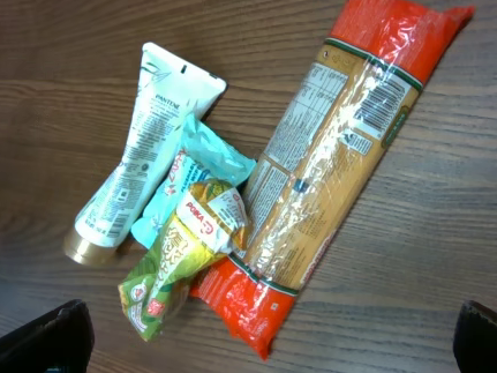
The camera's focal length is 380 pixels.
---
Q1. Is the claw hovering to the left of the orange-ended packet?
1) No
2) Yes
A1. 2

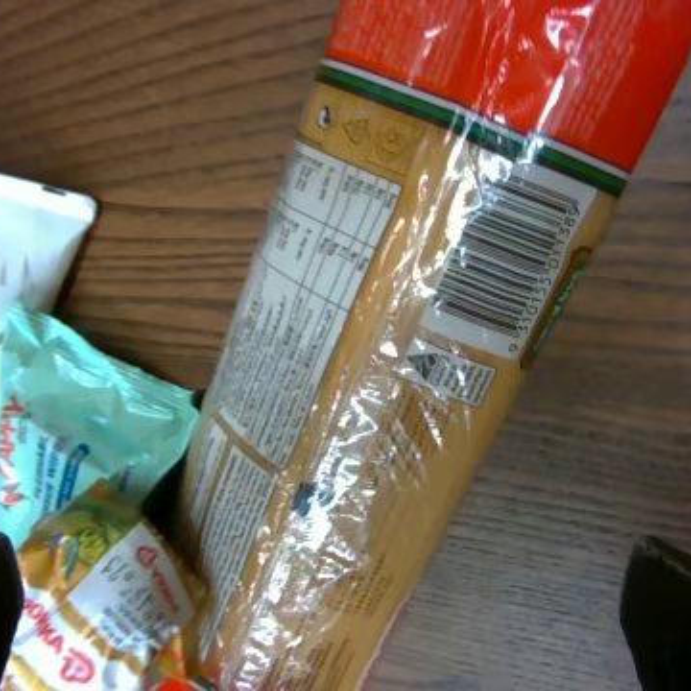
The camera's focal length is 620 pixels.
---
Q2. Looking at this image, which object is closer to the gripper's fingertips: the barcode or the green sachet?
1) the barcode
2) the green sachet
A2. 1

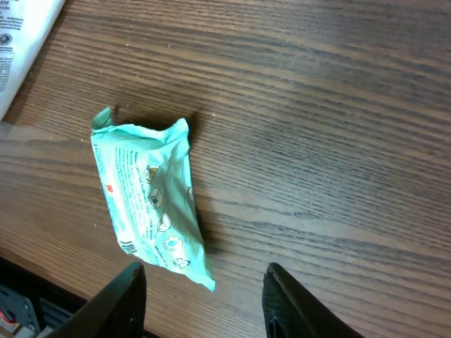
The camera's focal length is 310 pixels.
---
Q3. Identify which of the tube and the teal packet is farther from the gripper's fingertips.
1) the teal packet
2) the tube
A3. 2

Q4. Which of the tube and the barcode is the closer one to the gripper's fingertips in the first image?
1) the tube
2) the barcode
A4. 2

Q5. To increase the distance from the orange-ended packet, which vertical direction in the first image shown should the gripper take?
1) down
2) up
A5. 1

